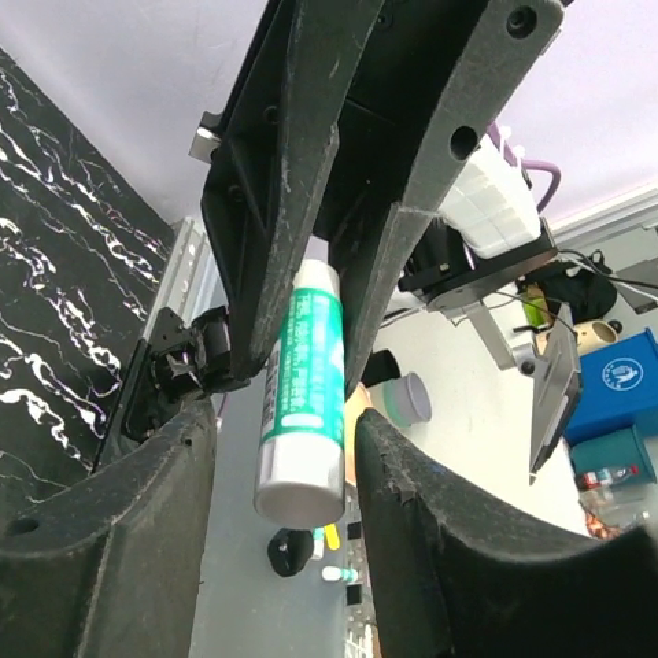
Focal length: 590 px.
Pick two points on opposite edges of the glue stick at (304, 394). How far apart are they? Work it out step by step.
Physical span ≈ 1.8 cm
Edges: (266, 394), (343, 394)
Span in the image = 343 - 266 = 77 px
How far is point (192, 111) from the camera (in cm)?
77.2
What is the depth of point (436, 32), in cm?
16.5
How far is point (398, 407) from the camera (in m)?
2.850
